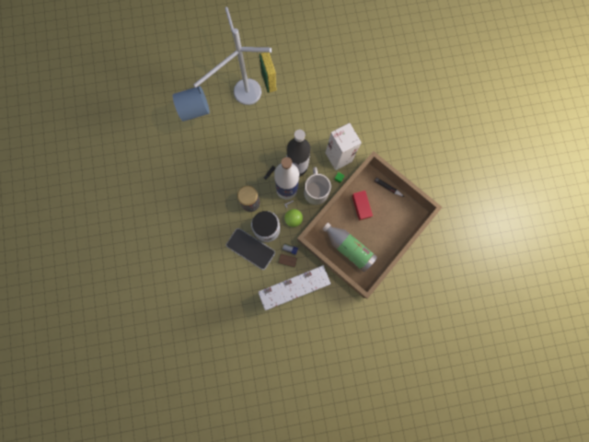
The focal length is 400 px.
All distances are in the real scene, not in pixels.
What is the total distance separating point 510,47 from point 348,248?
1019 millimetres

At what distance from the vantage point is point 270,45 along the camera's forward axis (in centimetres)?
150.3

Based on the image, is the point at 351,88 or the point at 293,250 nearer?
the point at 293,250

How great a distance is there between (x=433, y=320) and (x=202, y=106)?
3.382ft

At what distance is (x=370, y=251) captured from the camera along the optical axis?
1322mm

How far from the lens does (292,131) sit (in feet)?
4.746

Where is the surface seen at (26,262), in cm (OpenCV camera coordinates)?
(-91.5, 14.3, 135.0)

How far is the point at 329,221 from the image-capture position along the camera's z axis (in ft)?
4.558

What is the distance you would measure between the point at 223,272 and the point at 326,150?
558mm

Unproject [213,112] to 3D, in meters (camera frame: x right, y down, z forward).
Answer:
(-0.299, -0.397, 1.453)

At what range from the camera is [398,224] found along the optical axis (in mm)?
1392

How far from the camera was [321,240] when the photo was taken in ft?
4.519

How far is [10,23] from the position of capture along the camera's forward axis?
1.500 m

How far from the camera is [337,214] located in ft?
4.575

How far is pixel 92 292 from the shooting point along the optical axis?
4.387 feet

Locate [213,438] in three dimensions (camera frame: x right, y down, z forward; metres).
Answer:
(-0.261, 0.697, 1.267)

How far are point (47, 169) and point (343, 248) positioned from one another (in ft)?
3.544

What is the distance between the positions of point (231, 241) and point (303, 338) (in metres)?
0.407

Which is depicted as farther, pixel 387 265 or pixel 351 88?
pixel 351 88

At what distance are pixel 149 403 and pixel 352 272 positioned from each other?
79.0 cm
